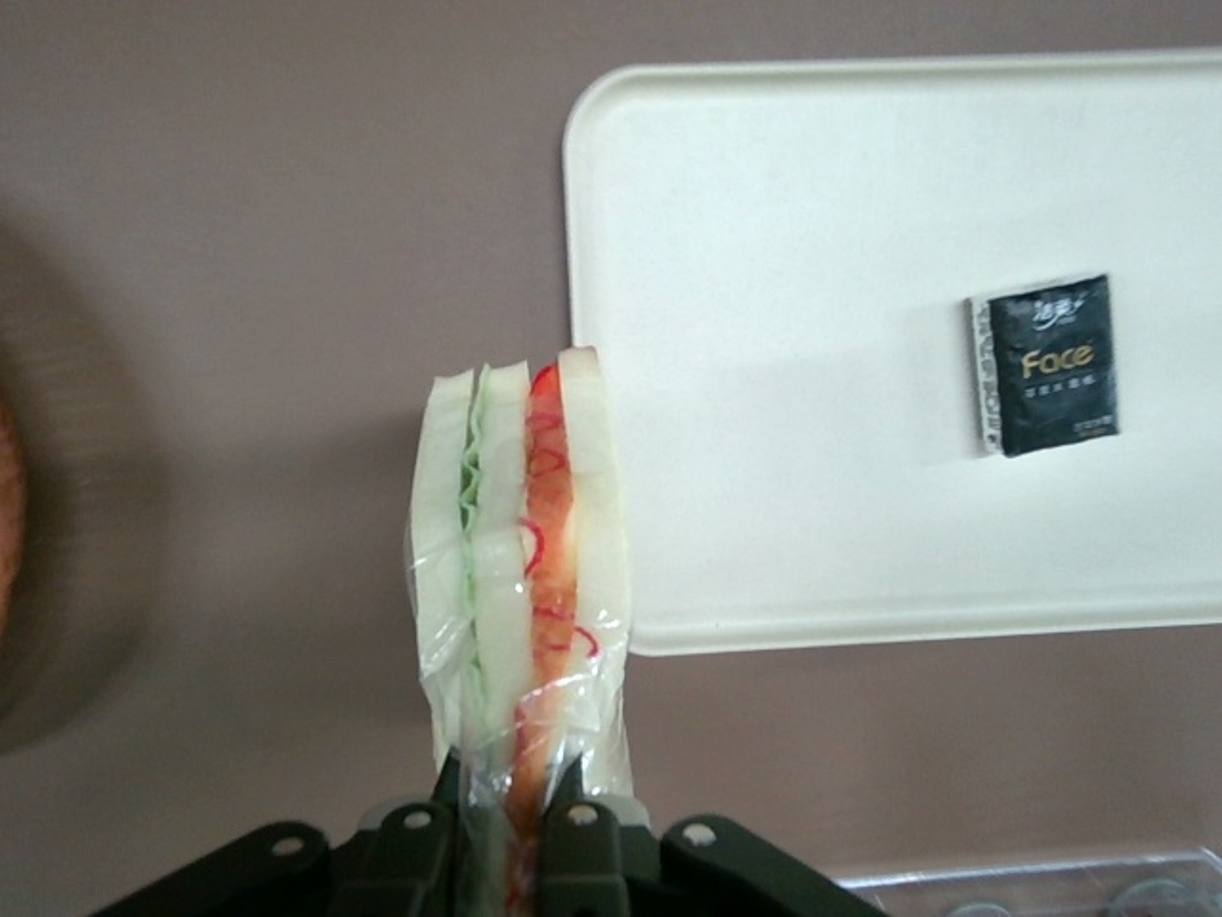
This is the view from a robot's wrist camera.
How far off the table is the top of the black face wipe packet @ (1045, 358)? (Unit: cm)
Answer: It reaches 3.6 centimetres.
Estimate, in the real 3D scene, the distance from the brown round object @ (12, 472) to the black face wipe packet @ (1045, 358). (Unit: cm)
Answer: Roughly 45.6 centimetres.
